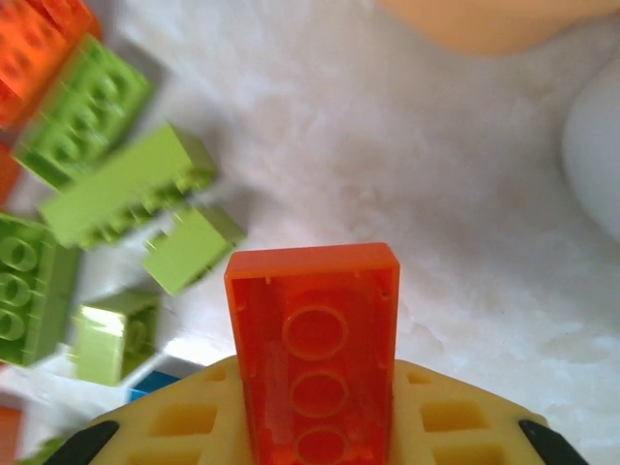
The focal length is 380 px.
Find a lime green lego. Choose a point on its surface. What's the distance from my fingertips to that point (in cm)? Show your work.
Where the fingertips would meet: pixel (312, 380), depth ≈ 9.3 cm
Lime green lego: pixel (153, 173), depth ≈ 14.4 cm
Ahead = object depth - fingertip depth = 14.4 - 9.3 = 5.1 cm
Right of the fingertips ≈ -6.0 cm
Down from the fingertips ≈ -5.9 cm
Distance = sqrt(ahead^2 + right^2 + down^2) = sqrt(5.1^2 + (-6.0)^2 + (-5.9)^2) = 9.8 cm
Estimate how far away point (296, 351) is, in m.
0.072
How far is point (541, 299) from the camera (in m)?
0.168
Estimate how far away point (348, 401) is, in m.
0.079
